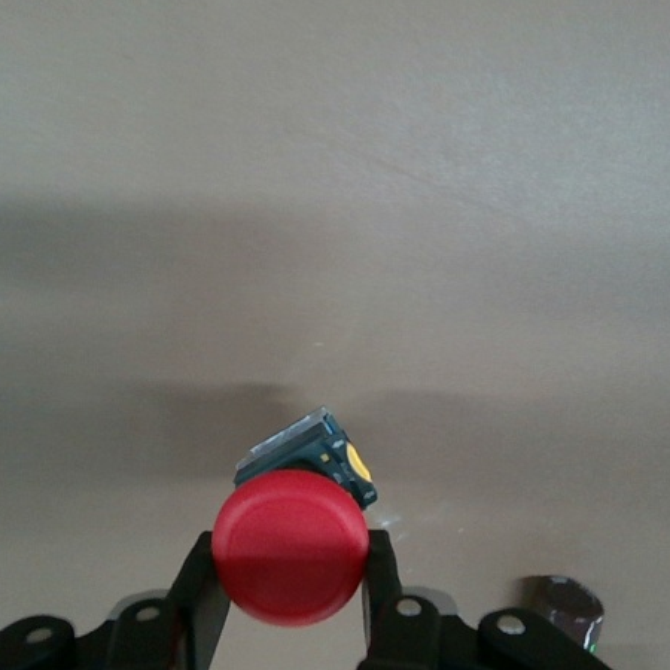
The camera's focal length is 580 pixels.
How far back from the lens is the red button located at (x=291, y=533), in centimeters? Depth: 13.6 cm.
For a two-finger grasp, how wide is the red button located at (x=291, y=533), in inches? I'd put it at 1.4 in.
